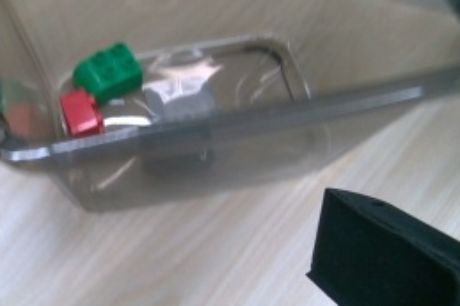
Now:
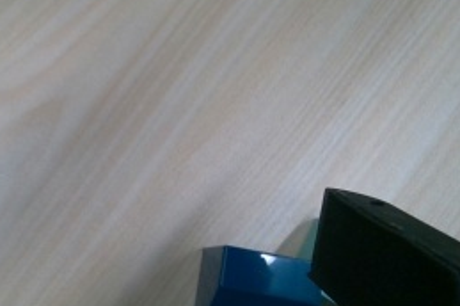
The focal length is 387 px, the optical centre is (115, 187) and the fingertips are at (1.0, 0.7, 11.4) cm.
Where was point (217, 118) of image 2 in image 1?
out of view
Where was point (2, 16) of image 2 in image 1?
[139, 234]
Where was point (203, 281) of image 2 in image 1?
out of view
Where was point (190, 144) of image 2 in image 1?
out of view
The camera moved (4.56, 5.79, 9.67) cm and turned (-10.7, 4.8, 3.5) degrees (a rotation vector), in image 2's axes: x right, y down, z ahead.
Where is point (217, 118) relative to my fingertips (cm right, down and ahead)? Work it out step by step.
In image 1: out of view, so can't triangulate
Estimated depth ≈ 16.3 cm
Right of the camera = (x - centre x) · depth / focal length = (217 - 115) · 16.3 / 387 = 4.3 cm
Down from the camera = (y - centre y) · depth / focal length = (118 - 187) · 16.3 / 387 = -2.9 cm
Offset = (right, down, depth) - fingertips = (4.3, -2.9, 16.3) - (1.0, 0.7, 11.4) = (3.3, -3.6, 4.9) cm
Is that point where the fingertips would close? no
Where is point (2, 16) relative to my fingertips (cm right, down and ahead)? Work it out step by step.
In image 1: (139, 234)
Lens distortion: small
Without the rotation = (139, 234) rotated by (10.7, -4.8, -3.5) degrees = (107, 161)
Disparity in y = 161 - 16 = 145 px
Pixels from centre = 161 - 187 = -26 px
Depth = (focal length · move down - pixels from centre · move ahead) / disparity = (387 · 5.79 - (-26) · 9.67) / 145 = (2240.73 - (-251.42)) / 145 = 2492.15 / 145 = 17.2 cm
Right of the camera = (x - centre x) · depth / focal length = (2 - 115) · 17.2 / 387 = -5.0 cm
Down from the camera = (y - centre y) · depth / focal length = (16 - 187) · 17.2 / 387 = -7.6 cm
Offset = (right, down, depth) - fingertips = (-5.0, -7.6, 17.2) - (1.0, 0.7, 11.4) = (-6.0, -8.3, 5.8) cm
Is that point where the fingertips would close? no
